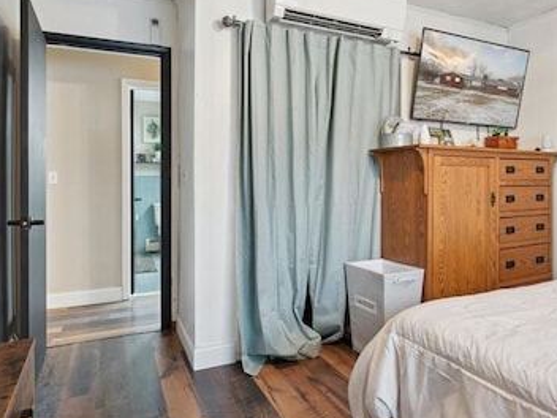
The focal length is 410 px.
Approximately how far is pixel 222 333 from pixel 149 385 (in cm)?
46

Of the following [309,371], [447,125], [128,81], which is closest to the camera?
[309,371]

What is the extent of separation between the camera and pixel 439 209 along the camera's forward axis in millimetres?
2506

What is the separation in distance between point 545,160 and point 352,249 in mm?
1672

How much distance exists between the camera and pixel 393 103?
2805 millimetres

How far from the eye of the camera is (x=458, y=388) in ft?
3.83

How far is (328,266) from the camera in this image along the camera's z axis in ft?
8.78

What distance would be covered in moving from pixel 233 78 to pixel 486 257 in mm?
2041

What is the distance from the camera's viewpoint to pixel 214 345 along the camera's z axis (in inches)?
100

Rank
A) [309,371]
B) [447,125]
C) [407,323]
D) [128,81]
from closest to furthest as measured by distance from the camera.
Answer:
[407,323] → [309,371] → [447,125] → [128,81]

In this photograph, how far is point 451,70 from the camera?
294 centimetres

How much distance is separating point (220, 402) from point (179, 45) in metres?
2.30

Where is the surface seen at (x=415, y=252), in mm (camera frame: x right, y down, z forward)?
(896, 277, 2581)

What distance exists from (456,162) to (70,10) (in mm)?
2741

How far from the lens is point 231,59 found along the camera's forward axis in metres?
2.50

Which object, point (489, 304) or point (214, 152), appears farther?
point (214, 152)

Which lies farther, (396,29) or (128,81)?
(128,81)

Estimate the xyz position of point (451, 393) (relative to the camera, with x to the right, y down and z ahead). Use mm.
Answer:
(518, 542, 1188)

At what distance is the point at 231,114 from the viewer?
8.34ft

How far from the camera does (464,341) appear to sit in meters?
1.19

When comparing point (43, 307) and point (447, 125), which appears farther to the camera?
point (447, 125)

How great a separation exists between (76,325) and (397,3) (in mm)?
3295

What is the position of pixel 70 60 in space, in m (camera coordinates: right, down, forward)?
(-1.75, -1.28, 3.69)
